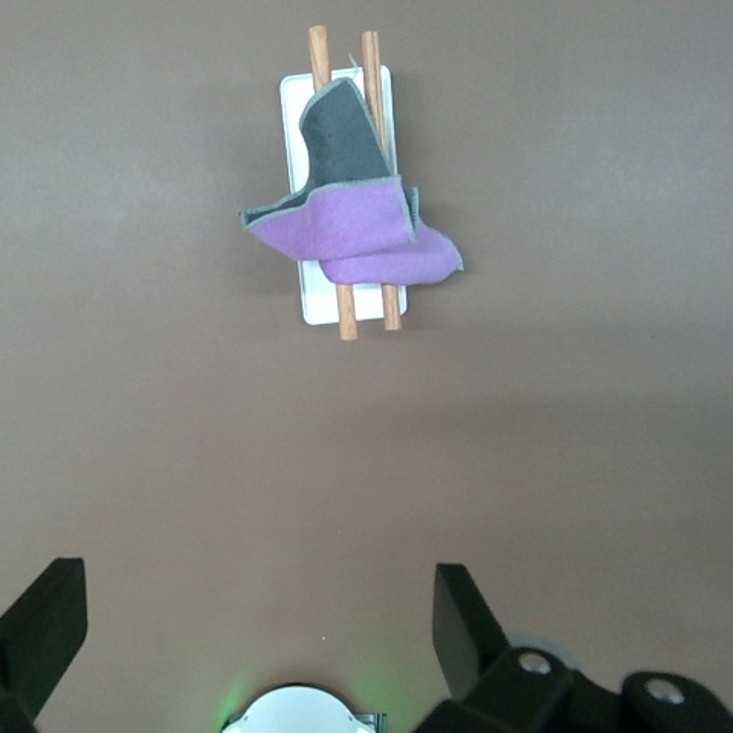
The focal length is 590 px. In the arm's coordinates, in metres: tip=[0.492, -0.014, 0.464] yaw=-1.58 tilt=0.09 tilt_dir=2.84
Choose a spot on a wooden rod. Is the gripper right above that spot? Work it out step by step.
Wooden rod: pixel (316, 34)
Where the gripper would land: (301, 355)
Offset right in the image: about 0.020 m
Offset up in the image: about 0.265 m
Image right, in the arm's axes = (cos(yaw), sin(yaw)) = (cos(-1.58), sin(-1.58)) = (-0.009, -1.000)
Image up, in the arm's axes = (-sin(yaw), cos(yaw)) = (1.000, -0.009)
Move = offset right * image right + offset up * image up = 0.020 * (-0.009, -1.000) + 0.265 * (1.000, -0.009) = (0.265, -0.022) m
Goal = tip + move = (0.492, -0.014) + (0.265, -0.022) = (0.757, -0.036) m
Distance to move = sqrt(0.265^2 + (-0.022)^2) = 0.266 m
Lined up (within 0.02 m)? 0.266 >= 0.02, so no
